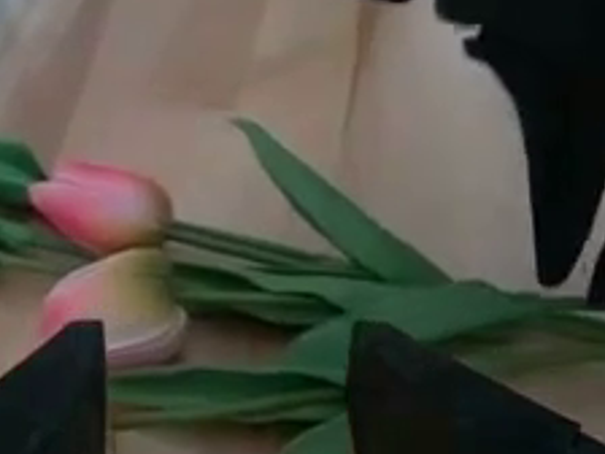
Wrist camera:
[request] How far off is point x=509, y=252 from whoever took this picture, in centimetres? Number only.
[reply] 31.9
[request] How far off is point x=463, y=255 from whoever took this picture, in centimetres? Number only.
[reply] 31.7
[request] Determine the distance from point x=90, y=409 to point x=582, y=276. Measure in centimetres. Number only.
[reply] 24.7
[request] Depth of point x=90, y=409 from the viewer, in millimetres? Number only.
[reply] 88
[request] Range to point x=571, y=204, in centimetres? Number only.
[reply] 26.3
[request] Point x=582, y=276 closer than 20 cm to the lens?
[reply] no
